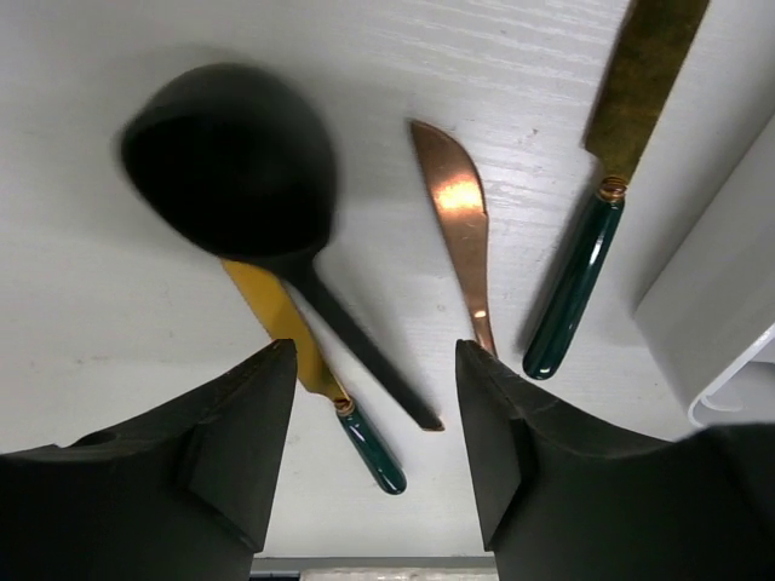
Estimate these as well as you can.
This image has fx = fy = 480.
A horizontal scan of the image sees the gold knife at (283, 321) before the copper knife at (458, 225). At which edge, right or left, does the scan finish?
right
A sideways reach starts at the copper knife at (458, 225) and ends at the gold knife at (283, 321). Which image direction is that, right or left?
left
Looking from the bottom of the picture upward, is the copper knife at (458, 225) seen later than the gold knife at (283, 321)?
yes
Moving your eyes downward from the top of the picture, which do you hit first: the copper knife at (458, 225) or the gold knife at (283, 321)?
the copper knife
